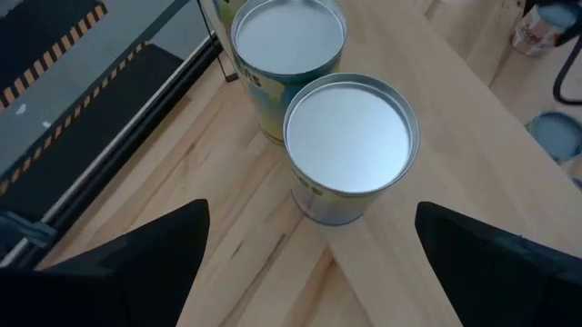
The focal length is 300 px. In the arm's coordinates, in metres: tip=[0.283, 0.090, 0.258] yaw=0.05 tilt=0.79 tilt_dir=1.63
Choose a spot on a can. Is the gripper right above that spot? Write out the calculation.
Can: at (352, 134)
Where the gripper would land: (306, 277)
Offset right in the picture ≈ 0.019 m
Offset up in the picture ≈ 0.048 m
Picture right, in the arm's axes = (cos(yaw), sin(yaw)) = (cos(0.05), sin(0.05)) = (0.999, 0.050)
Picture up, in the arm's axes = (-sin(yaw), cos(yaw)) = (-0.050, 0.999)
Move = offset right × picture right + offset up × picture up = 0.019 × (0.999, 0.050) + 0.048 × (-0.050, 0.999) = (0.017, 0.049) m
Target = tip + move = (0.283, 0.090) + (0.017, 0.049) = (0.300, 0.139) m
Distance to move = √(0.017² + 0.049²) = 0.052 m
Lined up (within 0.02 m)? 0.052 ≥ 0.02, so no
